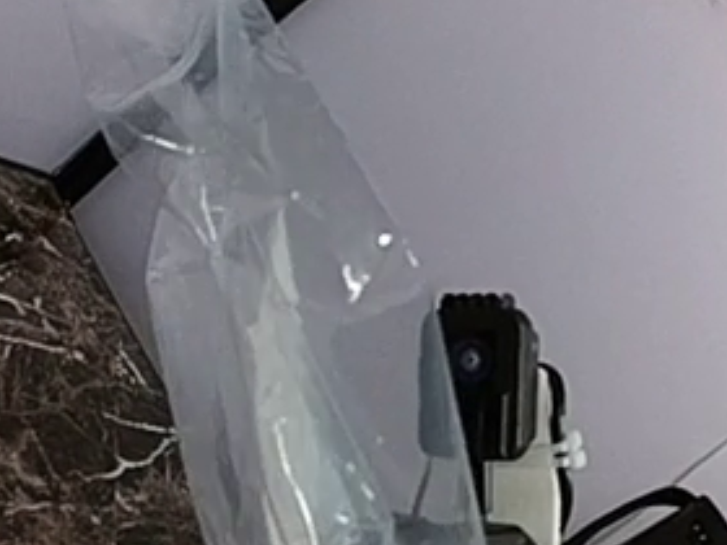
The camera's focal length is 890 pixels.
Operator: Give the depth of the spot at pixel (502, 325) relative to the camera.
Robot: around 11.2 in
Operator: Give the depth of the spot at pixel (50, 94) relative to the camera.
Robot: around 32.0 in
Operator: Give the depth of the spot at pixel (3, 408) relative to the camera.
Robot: around 22.8 in
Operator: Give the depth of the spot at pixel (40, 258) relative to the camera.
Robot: around 29.6 in
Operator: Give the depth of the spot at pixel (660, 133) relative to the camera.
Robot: around 29.5 in
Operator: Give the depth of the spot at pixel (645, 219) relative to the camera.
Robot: around 29.4 in
